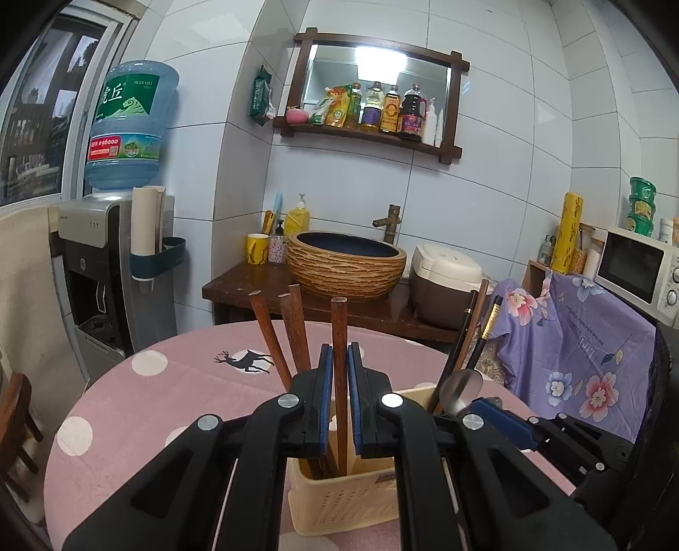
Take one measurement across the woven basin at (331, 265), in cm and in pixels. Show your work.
Actual span ~ 34.0 cm
Edges: (286, 257), (400, 276)
Apparent span = sqrt((400 - 286)**2 + (276 - 257)**2) = 116 px
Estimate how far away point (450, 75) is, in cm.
78.2
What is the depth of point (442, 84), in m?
0.827
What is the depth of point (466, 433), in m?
0.060
